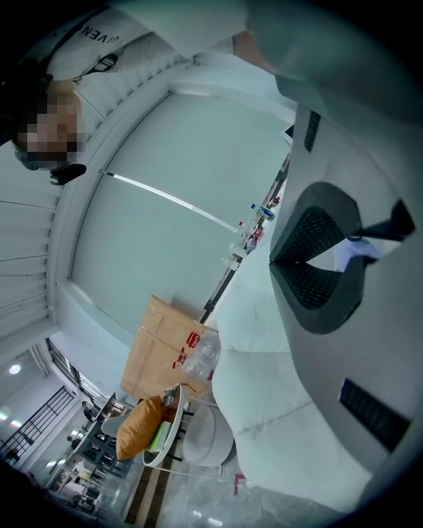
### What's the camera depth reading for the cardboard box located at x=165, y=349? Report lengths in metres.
1.20

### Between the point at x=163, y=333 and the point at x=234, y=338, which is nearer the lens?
point at x=234, y=338

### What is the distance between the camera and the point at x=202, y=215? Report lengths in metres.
1.31

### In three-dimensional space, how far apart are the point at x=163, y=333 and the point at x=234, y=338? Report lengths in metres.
1.08

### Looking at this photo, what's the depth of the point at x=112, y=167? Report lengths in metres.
1.31

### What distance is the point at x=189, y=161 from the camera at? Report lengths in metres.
1.25

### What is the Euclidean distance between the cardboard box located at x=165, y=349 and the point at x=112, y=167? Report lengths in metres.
2.57

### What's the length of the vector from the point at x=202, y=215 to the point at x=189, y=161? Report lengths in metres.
0.73

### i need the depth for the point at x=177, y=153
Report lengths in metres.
1.24

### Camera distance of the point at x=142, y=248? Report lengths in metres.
1.39

